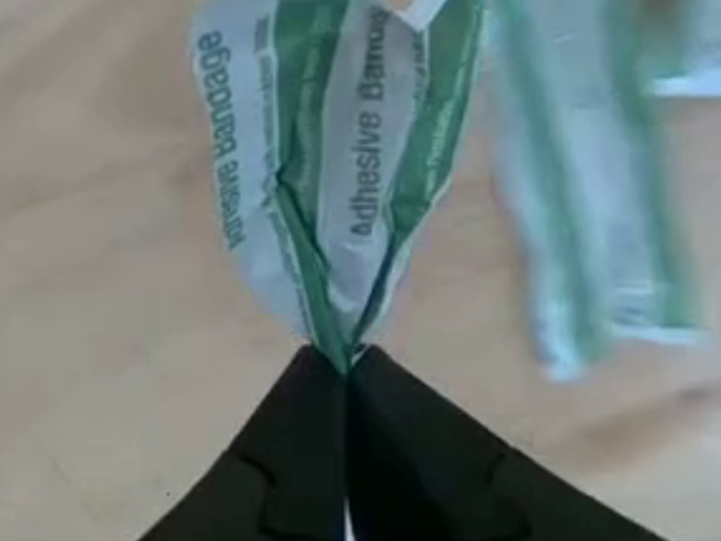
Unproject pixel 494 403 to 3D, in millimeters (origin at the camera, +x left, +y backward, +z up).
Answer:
(-27, -175, -27)

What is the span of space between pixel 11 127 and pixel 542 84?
9.1 centimetres

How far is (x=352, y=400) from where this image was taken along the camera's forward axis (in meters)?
0.09

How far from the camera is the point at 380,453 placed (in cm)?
8.2

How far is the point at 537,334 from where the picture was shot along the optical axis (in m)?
0.17

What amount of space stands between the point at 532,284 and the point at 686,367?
0.139 feet

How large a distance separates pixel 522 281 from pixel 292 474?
3.98 inches

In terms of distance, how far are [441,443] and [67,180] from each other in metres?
0.09

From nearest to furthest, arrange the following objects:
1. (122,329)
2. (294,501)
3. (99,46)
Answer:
(294,501)
(99,46)
(122,329)

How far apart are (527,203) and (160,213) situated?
6.7 centimetres

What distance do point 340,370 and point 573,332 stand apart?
8.5 cm

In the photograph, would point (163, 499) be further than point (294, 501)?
Yes

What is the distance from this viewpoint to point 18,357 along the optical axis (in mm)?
148

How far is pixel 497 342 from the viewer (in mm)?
168

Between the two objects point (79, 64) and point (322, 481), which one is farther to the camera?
point (79, 64)

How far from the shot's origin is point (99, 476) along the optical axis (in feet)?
0.54

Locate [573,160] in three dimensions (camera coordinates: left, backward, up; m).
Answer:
(-0.038, -0.153, 0.020)

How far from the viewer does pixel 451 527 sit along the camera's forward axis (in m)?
0.06

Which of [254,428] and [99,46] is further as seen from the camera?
[99,46]

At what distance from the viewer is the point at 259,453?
0.07m

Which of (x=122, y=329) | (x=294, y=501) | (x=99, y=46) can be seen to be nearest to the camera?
(x=294, y=501)

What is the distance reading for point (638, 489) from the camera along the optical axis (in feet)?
0.64

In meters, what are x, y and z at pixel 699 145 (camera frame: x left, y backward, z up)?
(-0.062, -0.158, 0.023)
